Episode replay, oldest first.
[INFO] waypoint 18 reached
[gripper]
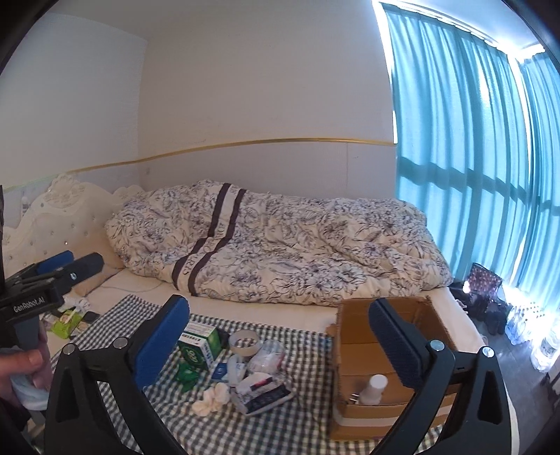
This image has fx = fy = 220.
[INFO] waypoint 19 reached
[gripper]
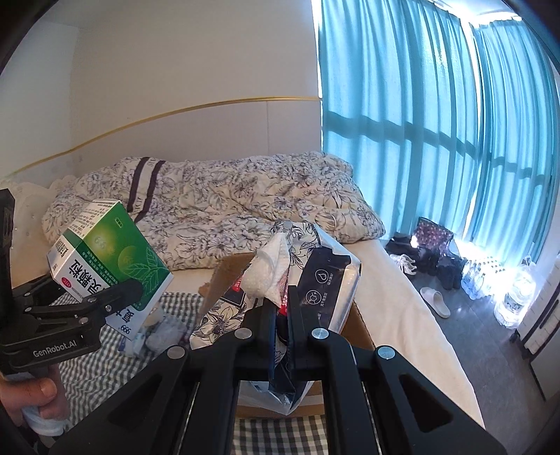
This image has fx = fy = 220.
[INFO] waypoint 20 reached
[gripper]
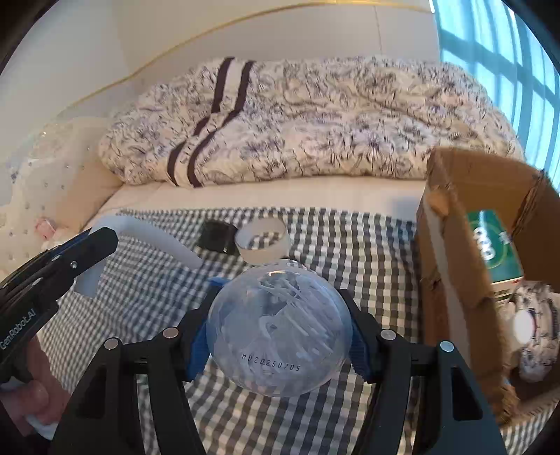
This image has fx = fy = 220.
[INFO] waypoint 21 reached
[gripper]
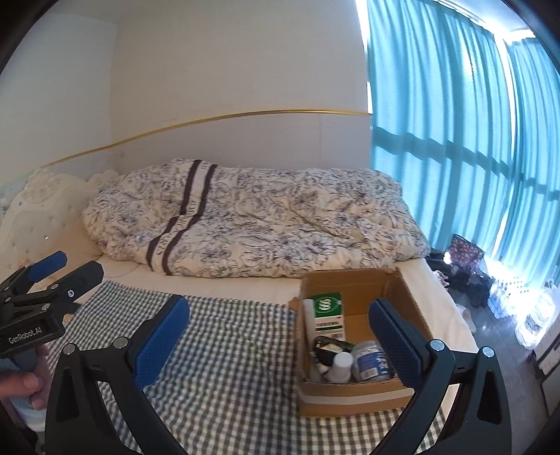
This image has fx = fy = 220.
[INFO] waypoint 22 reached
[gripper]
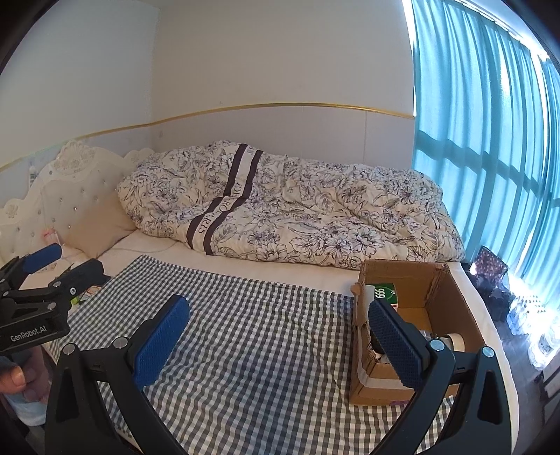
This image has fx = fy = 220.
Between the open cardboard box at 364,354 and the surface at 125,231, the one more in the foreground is the open cardboard box at 364,354.
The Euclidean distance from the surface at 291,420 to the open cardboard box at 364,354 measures 7.2 inches.
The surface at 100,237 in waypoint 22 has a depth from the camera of 30.2 inches.
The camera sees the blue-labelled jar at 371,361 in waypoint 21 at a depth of 12.1 inches.
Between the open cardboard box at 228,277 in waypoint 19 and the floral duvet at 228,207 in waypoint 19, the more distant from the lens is the floral duvet.
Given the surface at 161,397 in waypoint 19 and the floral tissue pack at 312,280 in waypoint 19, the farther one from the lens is the floral tissue pack at 312,280 in waypoint 19.
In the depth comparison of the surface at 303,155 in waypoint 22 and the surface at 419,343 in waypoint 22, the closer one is the surface at 419,343 in waypoint 22.
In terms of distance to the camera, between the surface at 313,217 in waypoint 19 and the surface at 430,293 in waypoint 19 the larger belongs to the surface at 430,293 in waypoint 19.
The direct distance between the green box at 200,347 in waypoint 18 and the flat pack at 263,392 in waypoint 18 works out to 6.5 inches.
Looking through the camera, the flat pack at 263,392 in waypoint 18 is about 13.9 inches away.
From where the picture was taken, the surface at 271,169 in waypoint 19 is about 33.7 inches away.
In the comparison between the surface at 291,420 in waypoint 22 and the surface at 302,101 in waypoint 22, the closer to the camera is the surface at 291,420 in waypoint 22.
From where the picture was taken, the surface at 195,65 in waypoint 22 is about 47.0 inches away.
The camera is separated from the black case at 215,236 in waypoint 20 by 13.6 inches.
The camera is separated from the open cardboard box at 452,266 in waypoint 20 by 5.0 inches.
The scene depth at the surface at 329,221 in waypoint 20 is 13.3 inches.
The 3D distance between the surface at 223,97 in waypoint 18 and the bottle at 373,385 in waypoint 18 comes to 66.7 inches.
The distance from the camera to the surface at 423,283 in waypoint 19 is 50.7 inches.
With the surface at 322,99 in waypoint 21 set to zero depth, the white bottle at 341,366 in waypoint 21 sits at -32.3 inches.
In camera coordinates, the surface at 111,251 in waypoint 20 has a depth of 4.4 inches.
